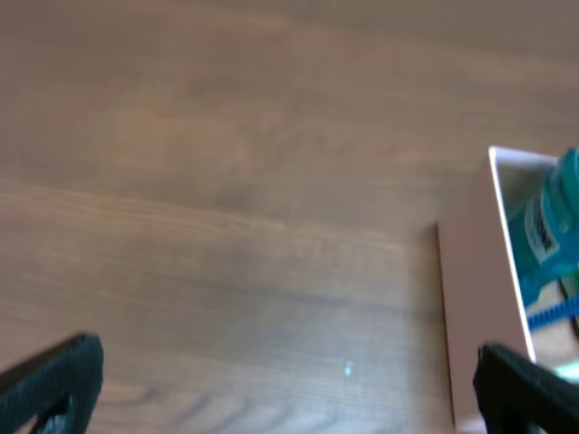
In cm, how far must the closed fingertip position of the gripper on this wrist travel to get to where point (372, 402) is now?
22.2

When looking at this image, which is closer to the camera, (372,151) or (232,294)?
(232,294)

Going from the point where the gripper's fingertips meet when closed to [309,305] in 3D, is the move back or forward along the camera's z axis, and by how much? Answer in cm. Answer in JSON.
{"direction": "forward", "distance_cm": 22.6}

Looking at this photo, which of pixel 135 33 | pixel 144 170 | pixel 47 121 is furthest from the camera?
pixel 135 33

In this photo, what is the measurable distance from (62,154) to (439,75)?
1.549 ft

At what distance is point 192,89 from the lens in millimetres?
464

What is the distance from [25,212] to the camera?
1.129 ft

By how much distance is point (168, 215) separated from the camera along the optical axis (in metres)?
0.358

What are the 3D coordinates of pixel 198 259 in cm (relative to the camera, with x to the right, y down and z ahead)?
(-7.8, 3.7, 33.5)

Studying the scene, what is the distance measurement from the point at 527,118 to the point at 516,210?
0.218 meters

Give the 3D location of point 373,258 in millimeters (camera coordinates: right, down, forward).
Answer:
(75, 38, 354)

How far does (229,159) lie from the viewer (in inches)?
15.93

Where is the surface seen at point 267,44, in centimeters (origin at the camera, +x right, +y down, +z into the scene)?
(-3.1, -23.7, 53.5)

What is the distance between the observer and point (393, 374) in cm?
29.6

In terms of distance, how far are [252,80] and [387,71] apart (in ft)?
0.602

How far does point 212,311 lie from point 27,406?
246mm

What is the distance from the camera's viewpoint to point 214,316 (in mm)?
308

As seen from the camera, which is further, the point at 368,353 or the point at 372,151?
the point at 372,151

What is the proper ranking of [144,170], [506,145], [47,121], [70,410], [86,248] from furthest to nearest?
[506,145]
[47,121]
[144,170]
[86,248]
[70,410]

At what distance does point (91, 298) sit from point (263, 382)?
0.493ft

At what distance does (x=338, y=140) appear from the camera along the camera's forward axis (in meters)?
0.438

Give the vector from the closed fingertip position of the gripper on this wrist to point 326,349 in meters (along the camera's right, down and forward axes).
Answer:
(0.030, 0.068, 0.207)

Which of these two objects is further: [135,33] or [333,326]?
[135,33]

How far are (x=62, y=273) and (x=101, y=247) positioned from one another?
0.117ft

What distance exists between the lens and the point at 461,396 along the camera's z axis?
278mm

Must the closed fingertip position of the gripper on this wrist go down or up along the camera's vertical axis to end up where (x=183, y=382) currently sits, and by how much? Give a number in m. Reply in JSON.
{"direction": "down", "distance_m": 0.085}

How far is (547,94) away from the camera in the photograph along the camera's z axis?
531mm
